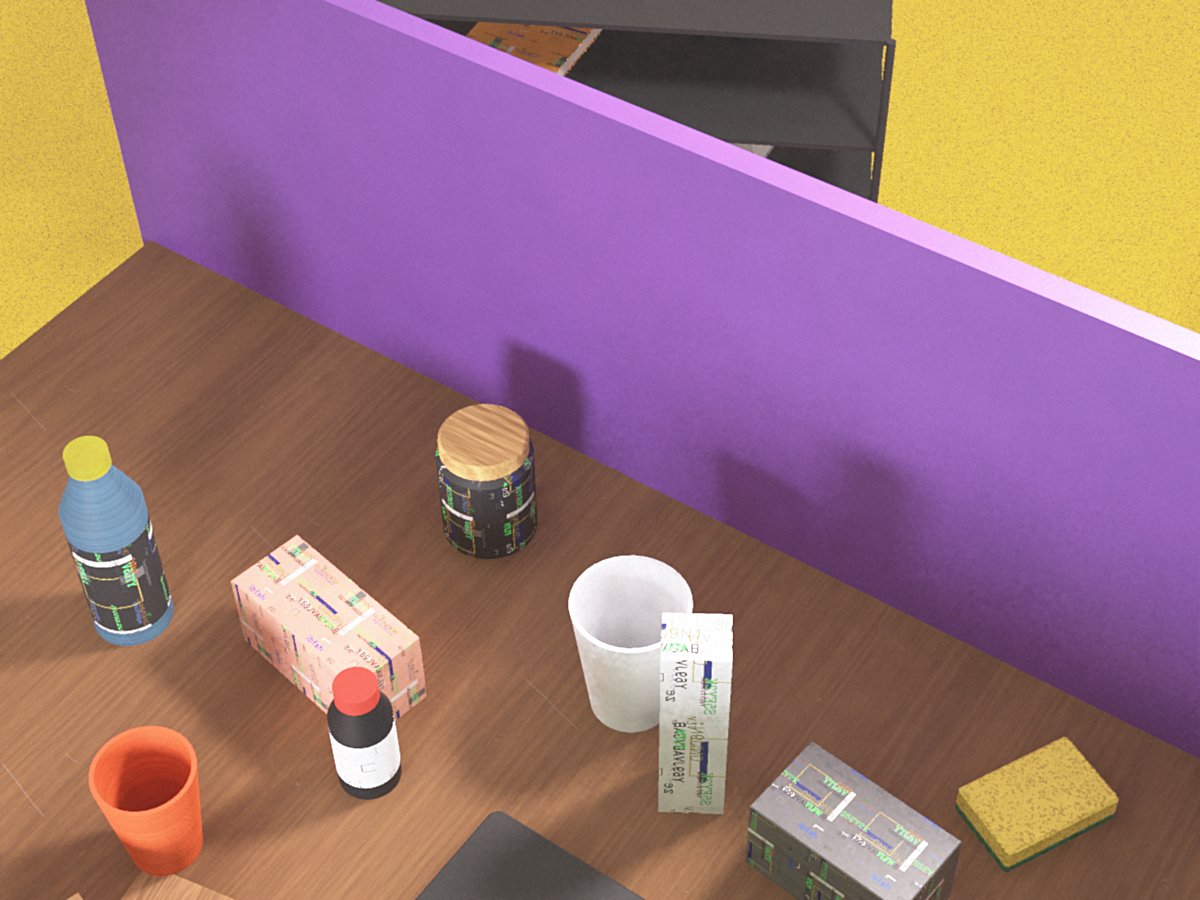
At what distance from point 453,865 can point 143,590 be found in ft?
1.009

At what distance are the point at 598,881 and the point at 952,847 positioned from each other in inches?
9.07

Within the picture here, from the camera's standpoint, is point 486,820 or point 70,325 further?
point 70,325

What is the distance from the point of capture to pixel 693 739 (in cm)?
127.8

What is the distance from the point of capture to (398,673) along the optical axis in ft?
4.479

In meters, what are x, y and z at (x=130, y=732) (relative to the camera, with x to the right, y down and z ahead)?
(-0.305, 0.184, 1.285)

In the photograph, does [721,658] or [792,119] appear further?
[792,119]

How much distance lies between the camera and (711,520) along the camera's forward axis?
152.1 centimetres

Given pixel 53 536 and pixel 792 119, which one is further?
pixel 792 119

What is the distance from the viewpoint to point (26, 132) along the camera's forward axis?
10.253ft

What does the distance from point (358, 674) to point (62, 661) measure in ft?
0.887

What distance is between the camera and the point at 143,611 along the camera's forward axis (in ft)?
4.674

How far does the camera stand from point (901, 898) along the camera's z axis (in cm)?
121.9

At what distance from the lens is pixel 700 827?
52.53 inches

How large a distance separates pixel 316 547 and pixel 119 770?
27.1 cm

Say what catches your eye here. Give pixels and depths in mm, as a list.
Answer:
- sponge (1036,803): 1315 mm
- cup (625,620): 1392 mm

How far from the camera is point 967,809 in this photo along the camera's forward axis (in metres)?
1.323

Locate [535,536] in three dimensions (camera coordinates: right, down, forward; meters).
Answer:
(-0.049, 0.066, 1.512)
